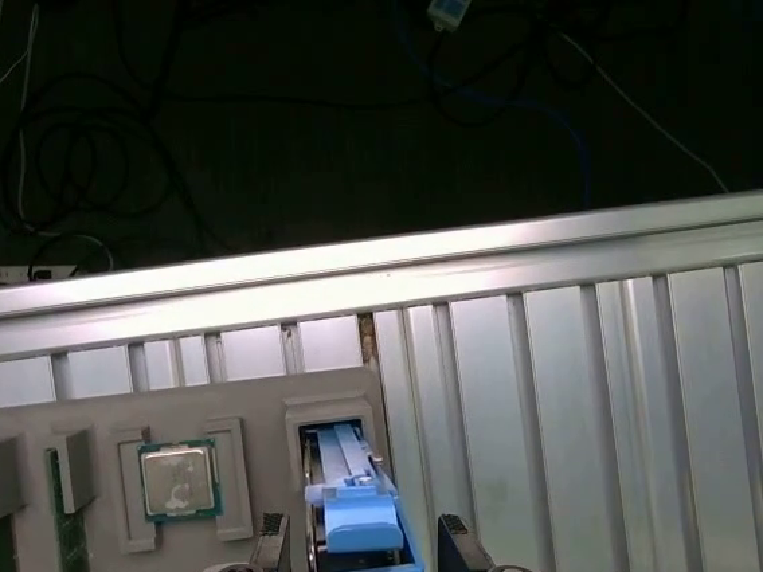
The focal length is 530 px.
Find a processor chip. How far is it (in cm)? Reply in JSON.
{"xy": [180, 478], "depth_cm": 25.3}
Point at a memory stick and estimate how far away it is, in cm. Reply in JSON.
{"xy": [73, 539], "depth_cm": 25.0}
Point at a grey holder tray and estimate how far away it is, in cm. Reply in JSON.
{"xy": [259, 411], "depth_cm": 26.4}
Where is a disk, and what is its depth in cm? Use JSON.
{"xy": [357, 518], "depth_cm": 12.1}
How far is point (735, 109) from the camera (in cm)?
114.8
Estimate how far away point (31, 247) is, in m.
1.101
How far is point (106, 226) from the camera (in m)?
1.105
